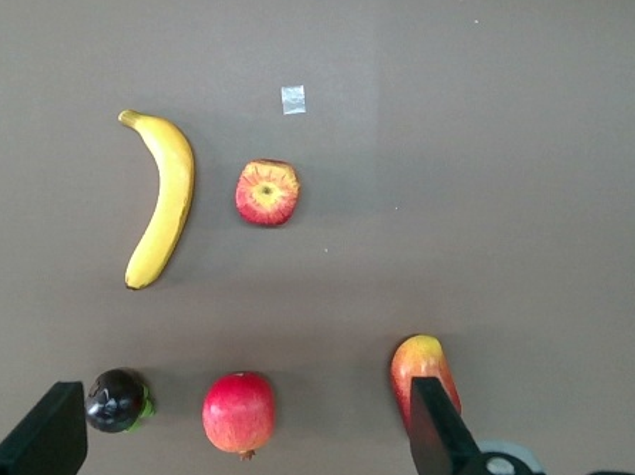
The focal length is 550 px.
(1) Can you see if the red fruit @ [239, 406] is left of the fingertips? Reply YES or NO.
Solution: YES
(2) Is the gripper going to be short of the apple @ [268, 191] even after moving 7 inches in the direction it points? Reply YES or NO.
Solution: YES
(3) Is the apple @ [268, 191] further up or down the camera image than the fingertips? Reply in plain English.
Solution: In the camera image, the apple @ [268, 191] appears further up.
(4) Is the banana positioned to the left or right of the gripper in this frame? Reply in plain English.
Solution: The banana lies to the gripper's left.
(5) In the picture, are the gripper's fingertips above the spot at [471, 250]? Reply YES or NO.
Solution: NO.
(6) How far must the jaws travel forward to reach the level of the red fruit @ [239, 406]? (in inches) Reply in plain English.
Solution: Counting only the direction the gripper points, the red fruit @ [239, 406] is ahead of the jaw tips by 14.6 inches.
